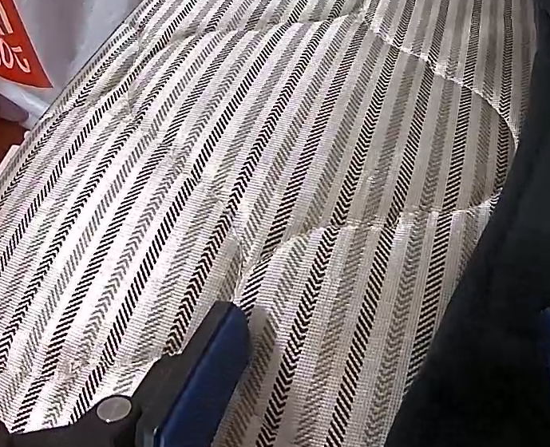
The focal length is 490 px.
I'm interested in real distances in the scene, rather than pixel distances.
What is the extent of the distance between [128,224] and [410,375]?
93 mm

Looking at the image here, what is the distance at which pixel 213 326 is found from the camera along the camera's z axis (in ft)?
0.359

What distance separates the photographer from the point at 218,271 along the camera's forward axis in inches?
5.50

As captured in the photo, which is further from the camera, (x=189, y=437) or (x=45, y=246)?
(x=45, y=246)

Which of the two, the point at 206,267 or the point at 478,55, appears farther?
the point at 478,55

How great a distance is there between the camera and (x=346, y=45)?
191 millimetres

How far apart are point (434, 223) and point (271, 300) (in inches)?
2.18

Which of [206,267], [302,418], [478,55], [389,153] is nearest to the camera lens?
[302,418]

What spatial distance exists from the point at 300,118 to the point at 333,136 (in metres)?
0.014

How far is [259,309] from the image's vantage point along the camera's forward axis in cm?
13.2

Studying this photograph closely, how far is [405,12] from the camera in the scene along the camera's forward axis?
205 millimetres

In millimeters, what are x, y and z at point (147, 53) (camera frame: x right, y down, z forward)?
(-56, -68, 194)

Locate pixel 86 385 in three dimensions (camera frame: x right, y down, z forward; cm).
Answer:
(-5.3, 4.3, 12.2)

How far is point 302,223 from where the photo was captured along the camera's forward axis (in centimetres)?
14.7

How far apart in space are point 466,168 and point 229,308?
0.306 feet

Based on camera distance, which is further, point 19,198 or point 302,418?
point 19,198

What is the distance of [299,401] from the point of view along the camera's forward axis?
119mm

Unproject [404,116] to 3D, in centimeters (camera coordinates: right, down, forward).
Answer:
(4.6, -3.8, 16.9)

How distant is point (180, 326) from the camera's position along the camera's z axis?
0.130 metres

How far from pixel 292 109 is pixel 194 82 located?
4.1 centimetres

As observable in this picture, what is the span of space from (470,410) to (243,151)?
0.106 m

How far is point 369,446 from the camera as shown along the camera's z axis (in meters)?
0.111

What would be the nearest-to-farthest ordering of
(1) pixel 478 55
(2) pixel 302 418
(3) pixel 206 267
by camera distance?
(2) pixel 302 418, (3) pixel 206 267, (1) pixel 478 55
